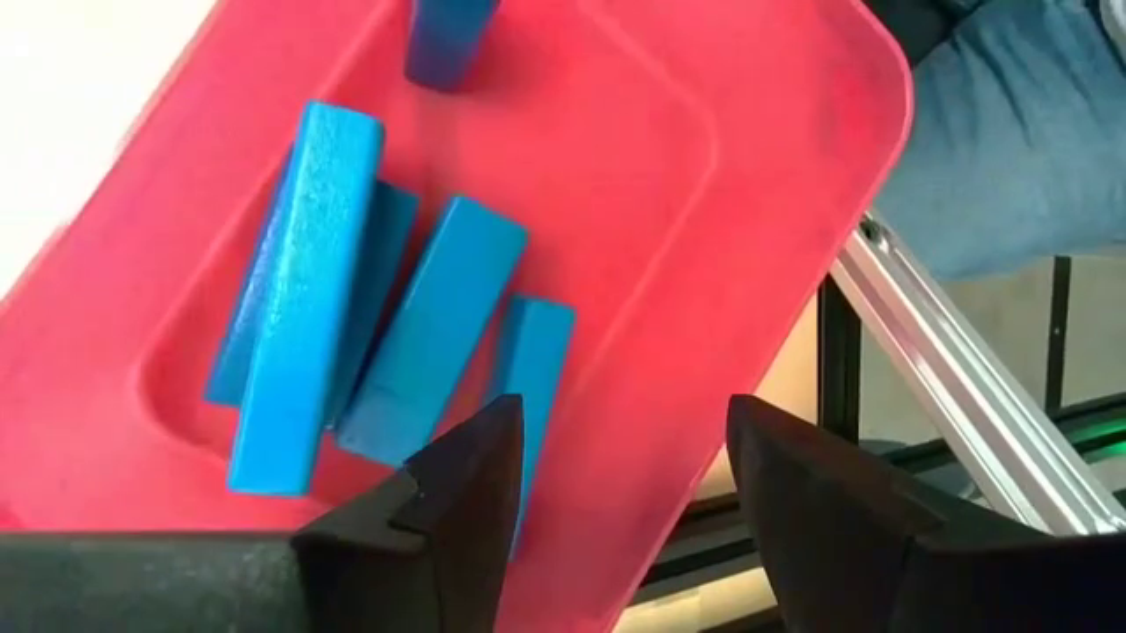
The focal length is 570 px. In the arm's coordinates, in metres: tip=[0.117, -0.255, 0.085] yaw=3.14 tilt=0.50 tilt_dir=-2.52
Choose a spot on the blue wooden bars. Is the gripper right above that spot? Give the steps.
Blue wooden bars: pixel (299, 299)
Spot straight below the gripper: (525, 378)
Offset right in the picture ≈ -0.056 m
Offset up in the picture ≈ 0.024 m
Picture right, in the arm's axes = (cos(yaw), sin(yaw)) = (cos(3.14), sin(3.14)) = (-1.000, 0.002)
Picture up, in the arm's axes = (-sin(yaw), cos(yaw)) = (-0.002, -1.000)
Move = offset right · picture right + offset up · picture up = -0.056 · (-1.000, 0.002) + 0.024 · (-0.002, -1.000) = (0.056, -0.024) m
Goal = tip + move = (0.117, -0.255) + (0.056, -0.024) = (0.173, -0.279) m
Distance to move = √(0.056² + (-0.024)²) = 0.061 m
Lined up (within 0.02 m)? 0.061 ≥ 0.02, so no
